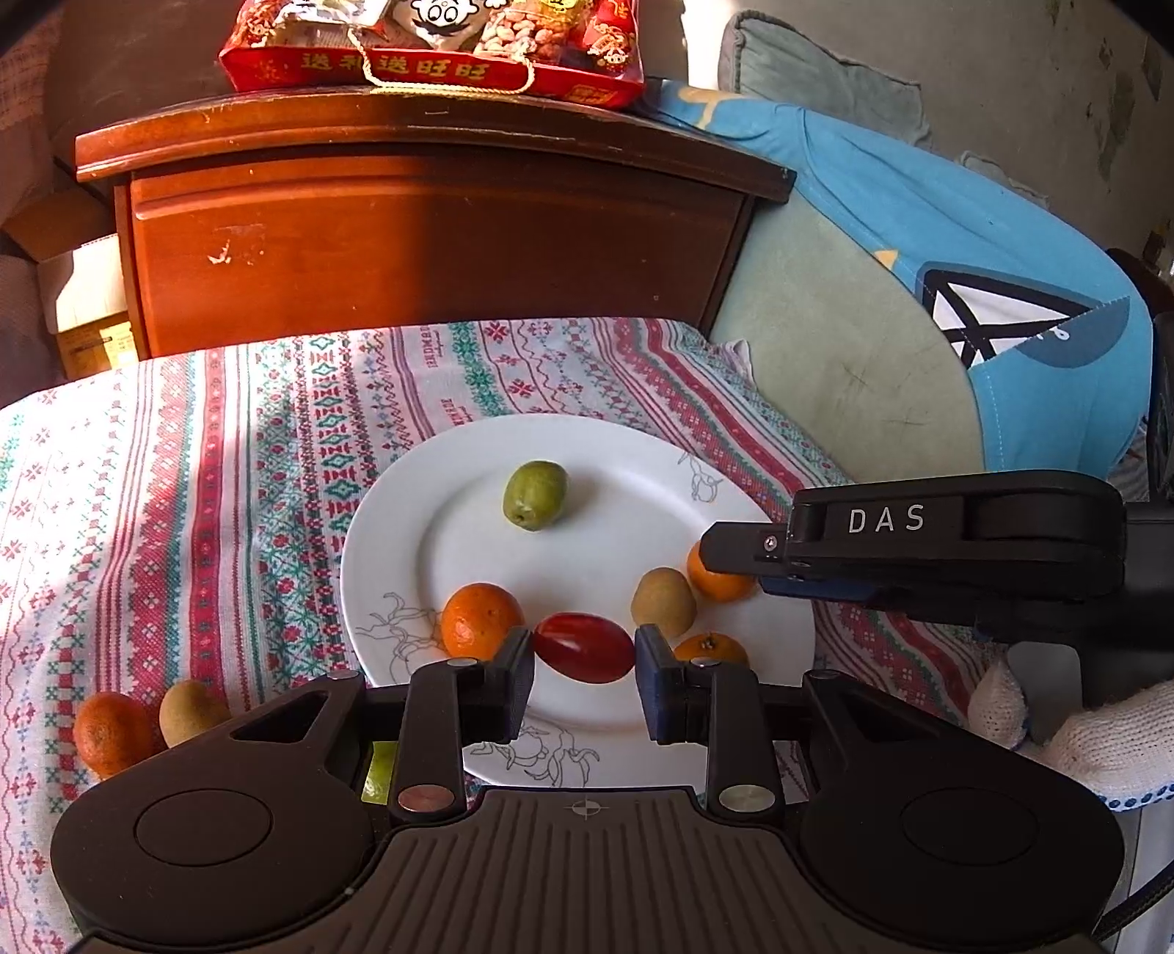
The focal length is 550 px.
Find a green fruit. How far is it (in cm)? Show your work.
Pixel: (535, 495)
Edge pixels: (526, 530), (542, 460)
Span in pixels = √((542 - 526)² + (530 - 460)²) = 72 px
Actual span ≈ 3.2 cm
Distance = focal length · actual span / span in pixels = 550 · 3.2 / 72 = 24.4 cm
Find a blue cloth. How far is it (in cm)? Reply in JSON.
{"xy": [954, 243], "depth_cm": 24.6}
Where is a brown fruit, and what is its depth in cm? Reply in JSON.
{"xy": [189, 710], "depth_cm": 13.2}
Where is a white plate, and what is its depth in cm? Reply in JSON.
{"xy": [412, 529], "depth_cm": 22.5}
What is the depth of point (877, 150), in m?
0.276
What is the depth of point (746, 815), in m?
0.058
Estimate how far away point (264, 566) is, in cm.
19.9
